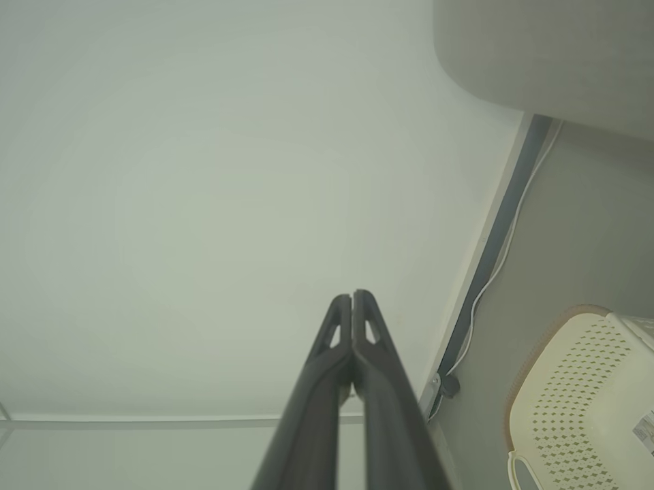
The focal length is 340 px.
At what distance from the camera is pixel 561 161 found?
2.180 feet

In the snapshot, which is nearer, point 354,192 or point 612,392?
point 612,392

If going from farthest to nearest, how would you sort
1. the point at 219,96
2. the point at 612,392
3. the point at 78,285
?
the point at 78,285 > the point at 219,96 > the point at 612,392

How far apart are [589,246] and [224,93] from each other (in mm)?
721

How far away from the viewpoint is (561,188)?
0.66 metres

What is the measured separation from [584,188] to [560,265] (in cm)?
15.4

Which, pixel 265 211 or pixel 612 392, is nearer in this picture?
pixel 612 392

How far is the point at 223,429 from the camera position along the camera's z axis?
99.1 cm

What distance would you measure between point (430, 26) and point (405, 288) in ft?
1.90

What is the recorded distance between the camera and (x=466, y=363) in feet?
3.11

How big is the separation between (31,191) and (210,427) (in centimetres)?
76.4

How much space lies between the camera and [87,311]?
2.636ft

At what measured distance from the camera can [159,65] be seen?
1.986ft

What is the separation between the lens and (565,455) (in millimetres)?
482

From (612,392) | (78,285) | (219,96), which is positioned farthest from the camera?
(78,285)

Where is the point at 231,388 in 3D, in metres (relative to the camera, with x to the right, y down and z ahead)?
(-0.283, 0.418, 0.962)

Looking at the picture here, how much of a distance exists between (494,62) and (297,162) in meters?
0.45

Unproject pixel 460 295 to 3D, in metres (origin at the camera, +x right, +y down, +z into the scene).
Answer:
(0.370, 0.138, 0.900)

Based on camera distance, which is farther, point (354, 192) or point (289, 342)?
point (289, 342)

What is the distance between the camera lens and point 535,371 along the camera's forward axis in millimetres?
489

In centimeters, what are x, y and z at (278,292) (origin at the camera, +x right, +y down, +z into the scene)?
(-12.4, 12.0, 84.0)

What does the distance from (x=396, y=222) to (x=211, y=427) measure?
2.707 feet

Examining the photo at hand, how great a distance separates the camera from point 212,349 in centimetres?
89.6
